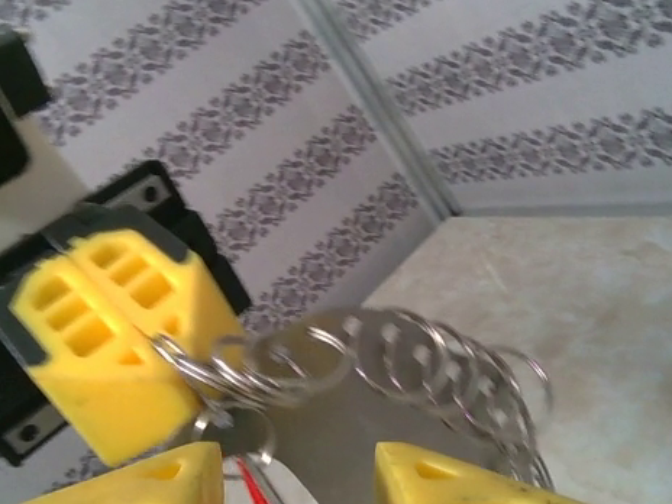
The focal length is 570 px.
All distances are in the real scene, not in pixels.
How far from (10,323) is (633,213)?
0.699 metres

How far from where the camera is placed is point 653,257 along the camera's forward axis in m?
0.586

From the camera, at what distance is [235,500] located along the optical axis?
65.3 centimetres

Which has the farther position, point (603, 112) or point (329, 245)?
point (329, 245)

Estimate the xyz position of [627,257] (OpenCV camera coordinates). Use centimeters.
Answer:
(30.1, 0.5, 60.9)

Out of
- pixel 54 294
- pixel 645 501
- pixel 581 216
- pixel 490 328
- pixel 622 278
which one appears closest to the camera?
pixel 54 294

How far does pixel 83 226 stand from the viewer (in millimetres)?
170

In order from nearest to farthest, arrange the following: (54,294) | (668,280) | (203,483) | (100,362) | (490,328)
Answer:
(203,483) < (100,362) < (54,294) < (668,280) < (490,328)

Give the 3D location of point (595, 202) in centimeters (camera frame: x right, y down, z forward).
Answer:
(32.8, -6.3, 74.4)

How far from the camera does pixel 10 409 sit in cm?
17.4

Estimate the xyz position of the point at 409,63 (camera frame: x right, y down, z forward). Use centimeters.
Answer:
(10.3, -27.0, 82.4)

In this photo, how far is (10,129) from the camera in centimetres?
15.9

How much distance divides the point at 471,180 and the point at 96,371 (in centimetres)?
83.2

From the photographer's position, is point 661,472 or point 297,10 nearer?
point 661,472

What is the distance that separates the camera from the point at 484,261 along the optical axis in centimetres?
77.1

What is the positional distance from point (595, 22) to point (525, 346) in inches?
13.10

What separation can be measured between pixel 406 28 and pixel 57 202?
0.686 m

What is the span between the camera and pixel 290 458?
13.8cm

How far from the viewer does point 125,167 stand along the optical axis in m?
0.751

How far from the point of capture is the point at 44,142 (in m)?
0.175

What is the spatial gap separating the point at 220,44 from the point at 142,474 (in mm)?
809

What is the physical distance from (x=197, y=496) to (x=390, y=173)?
895 millimetres

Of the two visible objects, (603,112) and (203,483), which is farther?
(603,112)
